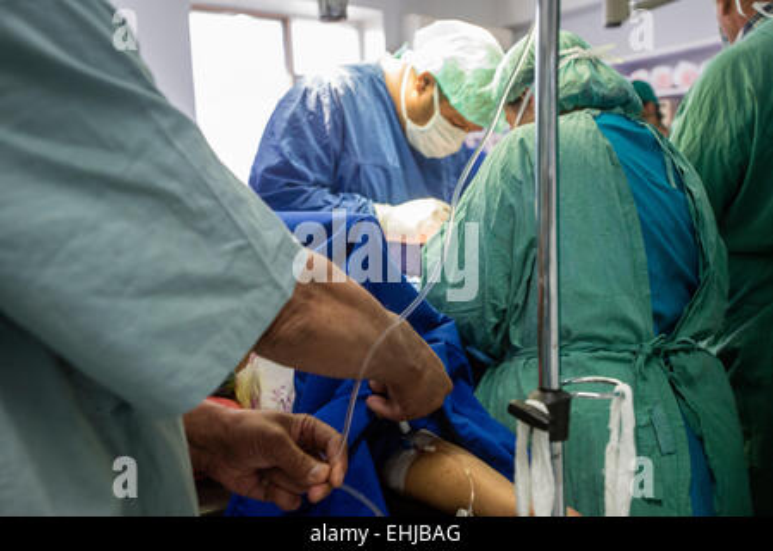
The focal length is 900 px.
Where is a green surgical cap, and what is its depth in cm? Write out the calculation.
Pixel: (570, 78)
Edge pixels: (501, 62), (636, 93)
Span in the image = sqrt((636 - 501)^2 + (93 - 62)^2) = 139 px
True span: about 23.1 cm
Depth = focal length * true span / span in the image = 900 * 23.1 / 139 = 149.6 cm
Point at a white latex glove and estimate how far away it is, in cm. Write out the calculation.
Pixel: (412, 219)
Edge pixels: (381, 222), (450, 214)
Span in the image = sqrt((450 - 381)^2 + (222 - 214)^2) = 69 px
True span: about 16.1 cm
Depth = focal length * true span / span in the image = 900 * 16.1 / 69 = 210.0 cm
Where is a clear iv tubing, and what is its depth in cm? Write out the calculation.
Pixel: (436, 267)
Edge pixels: (343, 488), (532, 26)
Span in the image = sqrt((532 - 343)^2 + (488 - 26)^2) = 499 px
True span: about 63.2 cm
Depth = focal length * true span / span in the image = 900 * 63.2 / 499 = 114.0 cm
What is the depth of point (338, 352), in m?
1.062
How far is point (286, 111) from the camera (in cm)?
230.8
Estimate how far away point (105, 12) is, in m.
0.952
